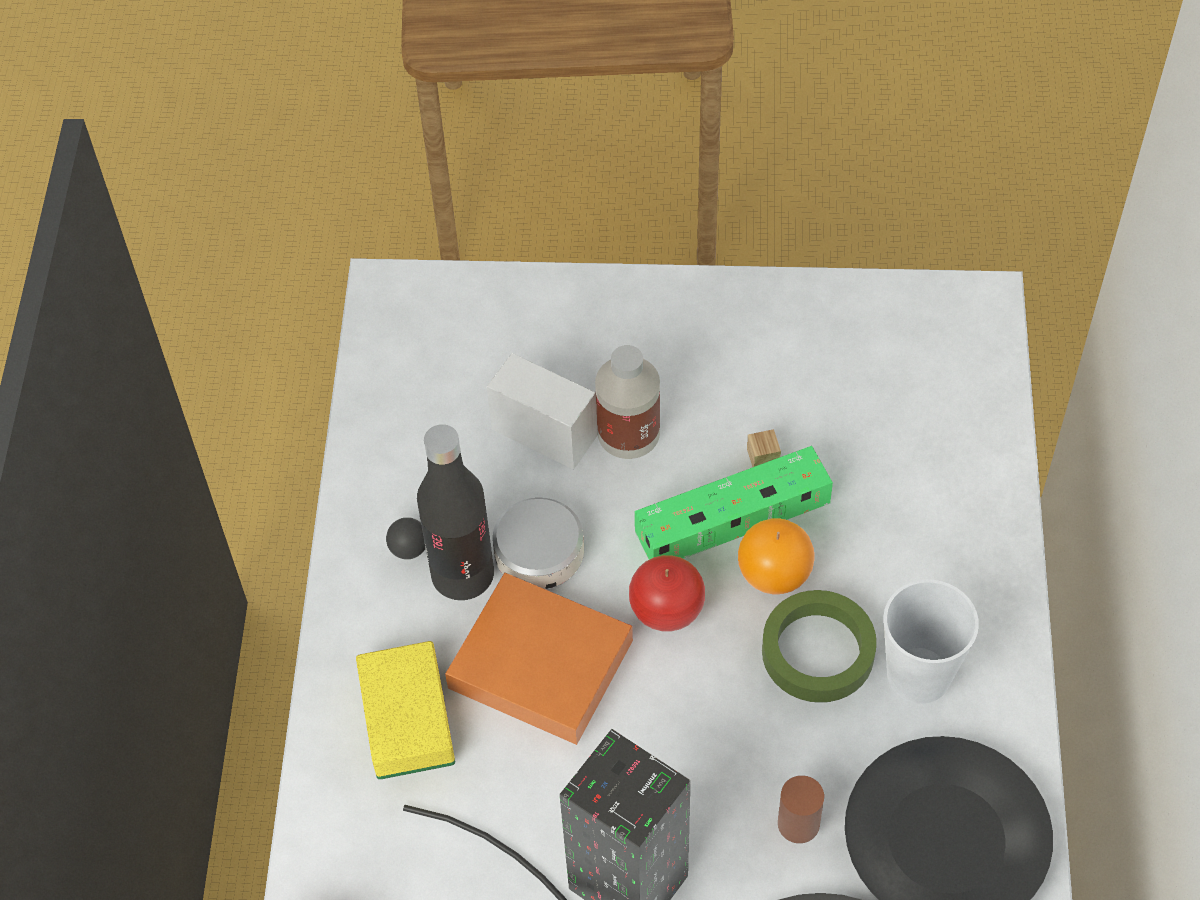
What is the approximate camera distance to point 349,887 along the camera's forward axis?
1848 mm

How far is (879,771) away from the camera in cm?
187.7

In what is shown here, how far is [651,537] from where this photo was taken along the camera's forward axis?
1985mm

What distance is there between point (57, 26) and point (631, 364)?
1861 millimetres

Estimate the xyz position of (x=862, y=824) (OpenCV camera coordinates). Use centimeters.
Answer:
(22.8, 32.5, 185.3)

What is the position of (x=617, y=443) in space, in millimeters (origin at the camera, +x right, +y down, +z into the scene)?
(17, -6, 2060)

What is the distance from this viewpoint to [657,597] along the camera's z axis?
1928 mm

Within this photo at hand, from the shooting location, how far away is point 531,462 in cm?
208.0

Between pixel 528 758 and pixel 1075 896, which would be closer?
pixel 528 758

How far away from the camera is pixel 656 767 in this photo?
5.518 feet

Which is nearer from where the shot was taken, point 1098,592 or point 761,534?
point 761,534

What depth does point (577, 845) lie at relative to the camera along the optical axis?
1.738 meters

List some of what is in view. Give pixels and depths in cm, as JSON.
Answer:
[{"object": "cup", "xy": [929, 635], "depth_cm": 193.8}, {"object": "cylinder", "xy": [800, 809], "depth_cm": 181.2}]

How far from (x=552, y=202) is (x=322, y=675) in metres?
1.436

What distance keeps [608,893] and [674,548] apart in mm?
356

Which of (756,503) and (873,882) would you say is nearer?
(873,882)

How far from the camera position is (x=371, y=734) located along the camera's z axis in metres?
1.886

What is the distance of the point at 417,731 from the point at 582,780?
0.840 feet
